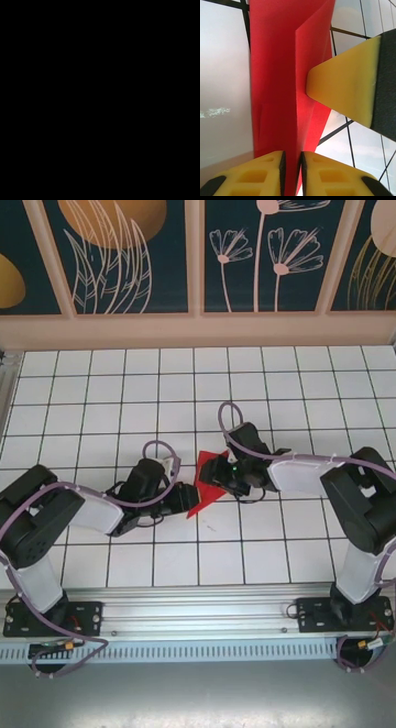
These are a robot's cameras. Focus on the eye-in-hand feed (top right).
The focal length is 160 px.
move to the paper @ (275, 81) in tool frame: left: 11 mm, then up: 38 mm, then forward: 23 mm
